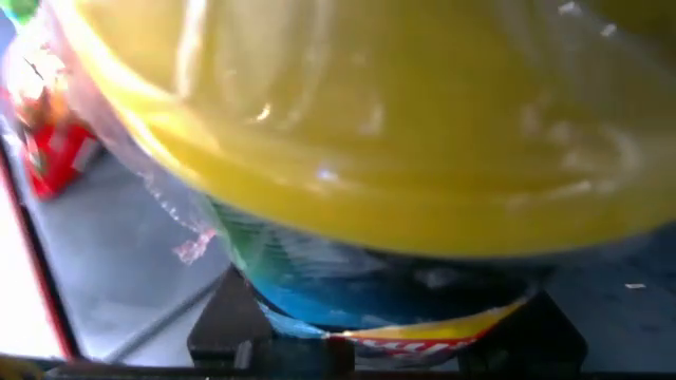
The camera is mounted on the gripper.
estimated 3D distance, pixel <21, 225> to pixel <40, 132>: 8 centimetres
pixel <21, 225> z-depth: 29 centimetres
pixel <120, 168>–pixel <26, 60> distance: 11 centimetres
